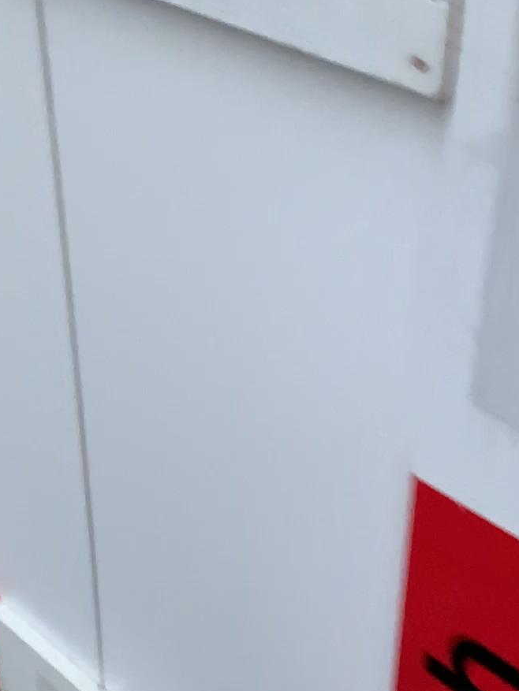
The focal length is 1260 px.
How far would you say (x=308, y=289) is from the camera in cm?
92

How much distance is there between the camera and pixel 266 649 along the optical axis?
45.5 inches

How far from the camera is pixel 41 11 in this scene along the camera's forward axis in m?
1.05

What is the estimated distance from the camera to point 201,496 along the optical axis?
114 centimetres

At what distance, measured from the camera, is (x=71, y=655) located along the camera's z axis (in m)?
1.50

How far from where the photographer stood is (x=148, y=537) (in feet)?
4.10

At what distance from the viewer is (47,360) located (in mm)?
1271

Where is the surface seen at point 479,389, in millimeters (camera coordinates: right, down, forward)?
(137, 28, 778)

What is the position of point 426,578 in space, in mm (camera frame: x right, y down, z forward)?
(120, 167, 904)

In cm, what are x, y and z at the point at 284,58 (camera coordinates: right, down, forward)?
(2, -19, 85)

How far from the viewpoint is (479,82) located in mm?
707

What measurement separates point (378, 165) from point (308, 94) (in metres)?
0.08

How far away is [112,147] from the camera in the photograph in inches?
41.0
